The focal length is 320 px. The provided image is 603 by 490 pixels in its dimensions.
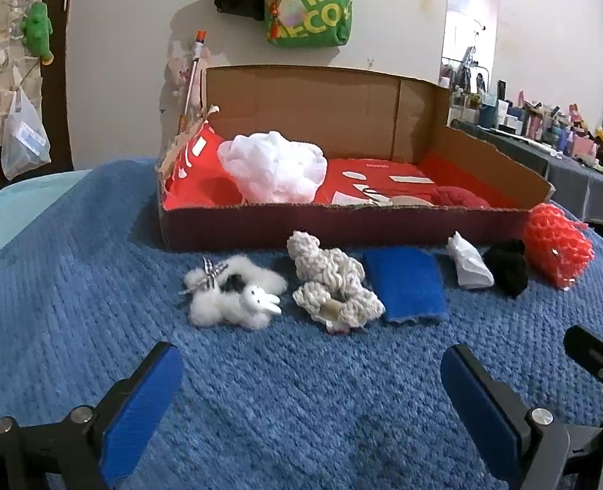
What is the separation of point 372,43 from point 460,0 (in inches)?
20.51

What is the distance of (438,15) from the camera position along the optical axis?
1074mm

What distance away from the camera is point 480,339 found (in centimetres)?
16.9

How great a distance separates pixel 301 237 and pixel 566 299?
228mm

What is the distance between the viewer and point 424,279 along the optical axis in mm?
205

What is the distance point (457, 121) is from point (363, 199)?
1.279 meters

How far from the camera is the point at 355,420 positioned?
0.411 feet

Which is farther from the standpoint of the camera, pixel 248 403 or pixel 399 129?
pixel 399 129

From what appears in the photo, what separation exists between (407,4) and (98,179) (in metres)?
1.374

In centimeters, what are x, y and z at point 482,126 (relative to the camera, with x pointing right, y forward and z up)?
(77.4, 116.6, 51.7)

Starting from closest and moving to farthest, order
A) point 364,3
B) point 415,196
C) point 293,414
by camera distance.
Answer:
point 293,414 < point 415,196 < point 364,3

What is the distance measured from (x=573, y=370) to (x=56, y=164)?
1708 millimetres

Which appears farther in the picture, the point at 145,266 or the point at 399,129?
the point at 399,129

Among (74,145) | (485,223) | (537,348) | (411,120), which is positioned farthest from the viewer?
(74,145)

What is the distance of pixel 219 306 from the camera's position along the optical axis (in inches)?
6.81

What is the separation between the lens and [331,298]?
0.611 feet

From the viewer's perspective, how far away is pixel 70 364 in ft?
0.421

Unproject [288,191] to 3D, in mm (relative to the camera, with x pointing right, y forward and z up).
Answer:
(-11, 273, 45)

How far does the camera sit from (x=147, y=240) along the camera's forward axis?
0.240 meters

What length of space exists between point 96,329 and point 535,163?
1.109 metres

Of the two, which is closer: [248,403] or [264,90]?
[248,403]

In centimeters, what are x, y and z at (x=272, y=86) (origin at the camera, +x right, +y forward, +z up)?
(-4.0, 41.0, 22.1)

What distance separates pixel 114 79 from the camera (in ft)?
3.718
